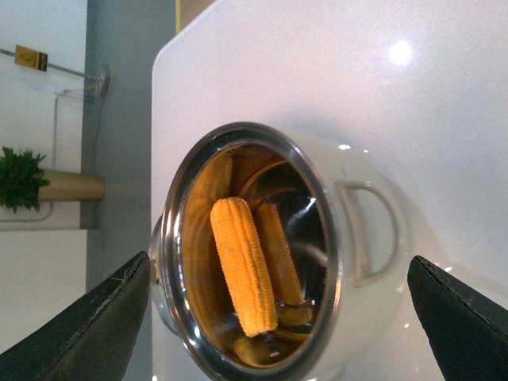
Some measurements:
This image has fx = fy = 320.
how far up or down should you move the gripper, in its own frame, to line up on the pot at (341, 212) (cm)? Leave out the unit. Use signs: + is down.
4.9
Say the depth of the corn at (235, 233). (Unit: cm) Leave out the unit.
33.6
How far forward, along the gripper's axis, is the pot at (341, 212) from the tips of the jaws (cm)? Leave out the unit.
10.6
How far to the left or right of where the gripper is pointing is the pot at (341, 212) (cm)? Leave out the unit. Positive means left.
-5.2
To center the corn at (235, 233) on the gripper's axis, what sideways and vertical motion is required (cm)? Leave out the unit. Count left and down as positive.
(2.9, 13.5)
